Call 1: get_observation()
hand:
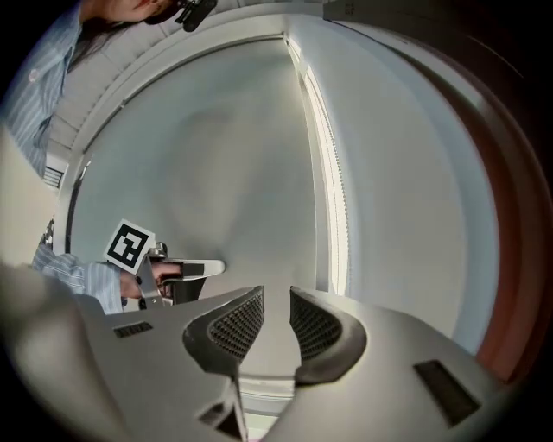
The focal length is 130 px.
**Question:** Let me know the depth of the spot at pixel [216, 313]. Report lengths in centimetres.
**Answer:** Roughly 5.6 cm.

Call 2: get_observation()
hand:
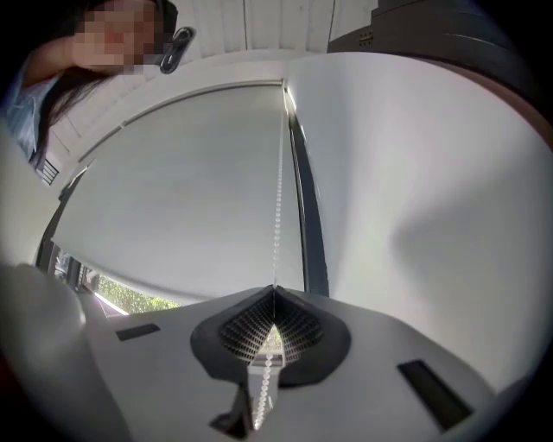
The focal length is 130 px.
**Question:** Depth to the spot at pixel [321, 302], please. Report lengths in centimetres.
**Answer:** Roughly 7.5 cm.

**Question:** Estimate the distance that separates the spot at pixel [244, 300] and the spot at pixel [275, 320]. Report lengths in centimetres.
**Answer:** Roughly 4.4 cm.

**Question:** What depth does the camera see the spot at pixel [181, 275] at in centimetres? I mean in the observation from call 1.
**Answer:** Roughly 16.4 cm.

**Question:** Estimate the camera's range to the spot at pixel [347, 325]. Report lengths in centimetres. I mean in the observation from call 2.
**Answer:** Roughly 4.8 cm.

